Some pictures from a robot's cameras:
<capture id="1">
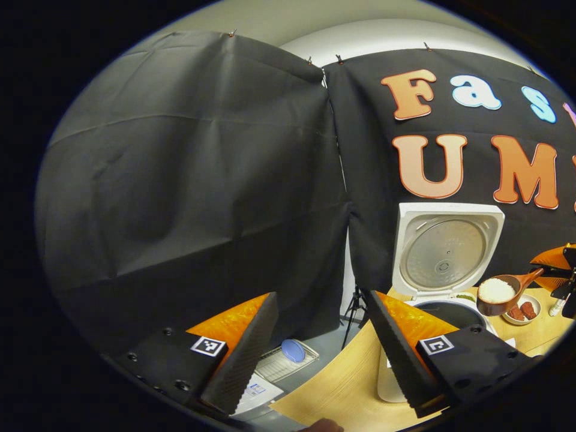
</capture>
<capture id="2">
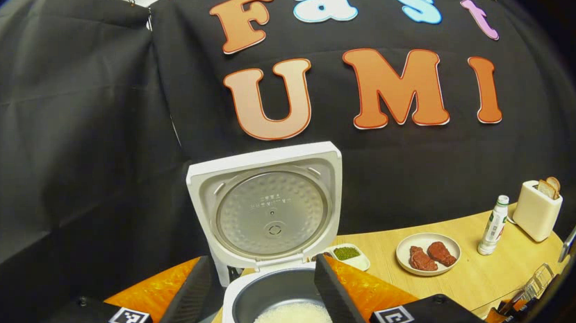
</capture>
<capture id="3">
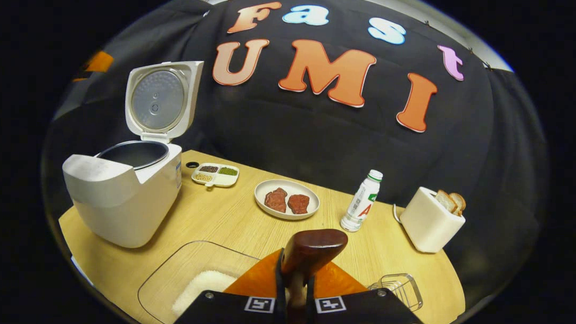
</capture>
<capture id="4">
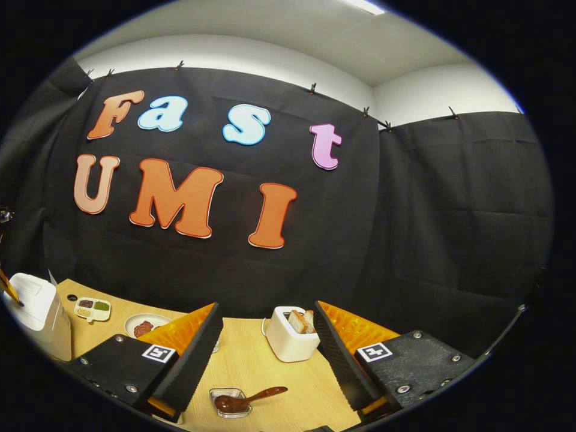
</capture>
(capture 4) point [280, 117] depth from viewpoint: 818 mm.
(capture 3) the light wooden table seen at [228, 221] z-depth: 382 mm.
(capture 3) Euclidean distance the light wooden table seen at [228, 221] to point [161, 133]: 344 mm.
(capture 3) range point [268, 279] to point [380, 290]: 69 mm.
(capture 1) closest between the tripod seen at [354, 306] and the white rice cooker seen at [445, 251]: The white rice cooker.
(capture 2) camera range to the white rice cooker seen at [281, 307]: 375 mm.
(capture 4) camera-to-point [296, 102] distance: 847 mm.
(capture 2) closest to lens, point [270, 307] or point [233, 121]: Point [270, 307].
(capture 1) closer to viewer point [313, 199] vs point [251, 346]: Point [251, 346].
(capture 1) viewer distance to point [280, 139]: 661 mm.
